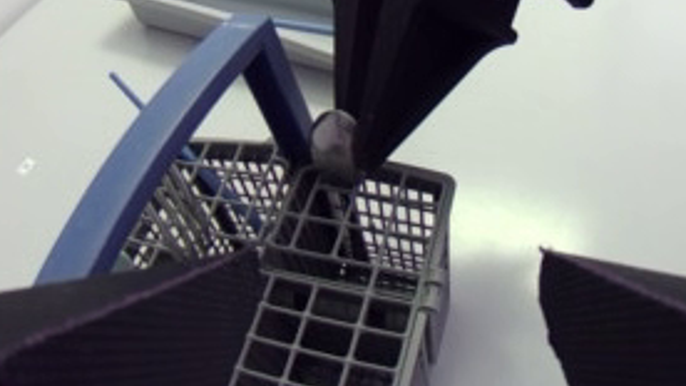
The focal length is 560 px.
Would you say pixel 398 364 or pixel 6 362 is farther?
pixel 398 364

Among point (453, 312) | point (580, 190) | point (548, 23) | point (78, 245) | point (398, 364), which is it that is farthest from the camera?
point (548, 23)

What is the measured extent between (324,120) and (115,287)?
17.9 cm

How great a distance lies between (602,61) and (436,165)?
0.184 metres

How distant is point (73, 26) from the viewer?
2.020 feet

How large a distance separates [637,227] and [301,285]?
24.2 centimetres

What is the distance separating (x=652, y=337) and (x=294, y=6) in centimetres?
51.9

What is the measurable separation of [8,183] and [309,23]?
13.09 inches

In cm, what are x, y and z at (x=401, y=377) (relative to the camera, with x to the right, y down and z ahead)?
(2.1, 6.9, 20.3)

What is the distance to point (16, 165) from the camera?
483 mm

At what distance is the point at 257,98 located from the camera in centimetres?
22.6

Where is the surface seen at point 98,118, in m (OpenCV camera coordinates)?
(-0.236, -0.065, 0.502)

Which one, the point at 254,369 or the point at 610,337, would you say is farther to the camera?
the point at 254,369

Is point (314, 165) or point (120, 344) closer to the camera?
point (120, 344)

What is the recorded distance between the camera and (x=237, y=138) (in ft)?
1.500

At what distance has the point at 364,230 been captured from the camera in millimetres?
264

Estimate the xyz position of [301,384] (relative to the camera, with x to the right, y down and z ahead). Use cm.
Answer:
(-1.6, 7.3, 20.6)

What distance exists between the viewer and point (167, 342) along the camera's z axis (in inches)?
3.01

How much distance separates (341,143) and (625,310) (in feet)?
0.581

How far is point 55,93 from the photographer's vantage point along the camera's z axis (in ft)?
1.771

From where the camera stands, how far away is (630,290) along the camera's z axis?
0.069 meters

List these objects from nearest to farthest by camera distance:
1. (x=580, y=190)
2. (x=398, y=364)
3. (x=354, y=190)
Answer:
(x=398, y=364)
(x=354, y=190)
(x=580, y=190)

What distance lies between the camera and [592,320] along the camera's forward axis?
81 mm
